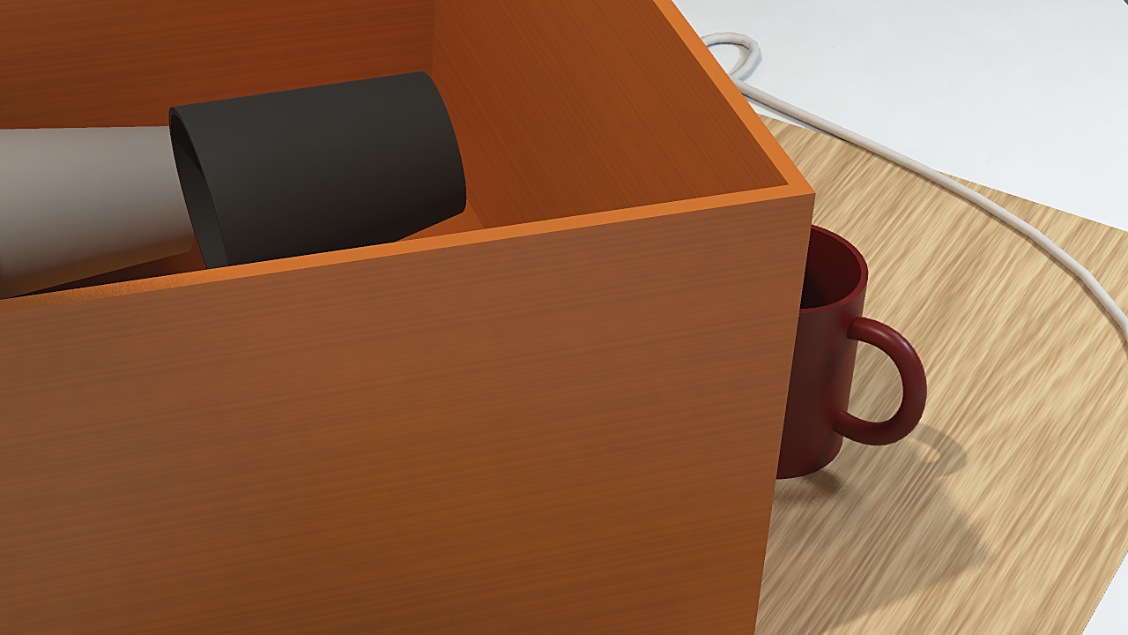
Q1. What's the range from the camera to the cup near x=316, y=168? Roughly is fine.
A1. 1131mm

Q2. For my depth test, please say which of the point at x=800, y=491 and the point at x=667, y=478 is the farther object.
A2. the point at x=800, y=491

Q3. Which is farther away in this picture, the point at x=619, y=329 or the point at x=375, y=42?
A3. the point at x=375, y=42

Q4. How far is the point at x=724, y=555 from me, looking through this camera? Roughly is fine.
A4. 1079mm

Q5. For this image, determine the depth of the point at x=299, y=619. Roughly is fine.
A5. 1024mm

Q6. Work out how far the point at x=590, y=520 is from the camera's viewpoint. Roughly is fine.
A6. 1045mm

